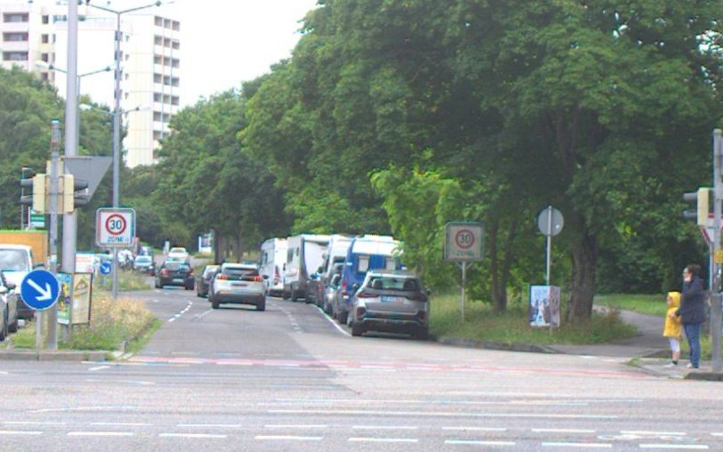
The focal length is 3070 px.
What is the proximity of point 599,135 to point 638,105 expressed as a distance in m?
5.10

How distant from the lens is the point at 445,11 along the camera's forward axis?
67.2 meters

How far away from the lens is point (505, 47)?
66.1 m

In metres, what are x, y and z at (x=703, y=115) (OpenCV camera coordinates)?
(7.18, -2.31, 65.25)

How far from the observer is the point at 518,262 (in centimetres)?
7971

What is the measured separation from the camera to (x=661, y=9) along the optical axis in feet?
217

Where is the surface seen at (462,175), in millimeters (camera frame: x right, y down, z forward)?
(2608, -1297, 80203)

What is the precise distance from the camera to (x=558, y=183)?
6880 centimetres

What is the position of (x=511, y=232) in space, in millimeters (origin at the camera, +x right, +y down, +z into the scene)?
(3730, 160, 76949)

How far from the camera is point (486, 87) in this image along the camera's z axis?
6935cm

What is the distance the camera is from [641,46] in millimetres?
64748

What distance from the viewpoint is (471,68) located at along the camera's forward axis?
73060mm

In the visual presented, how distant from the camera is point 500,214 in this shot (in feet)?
255
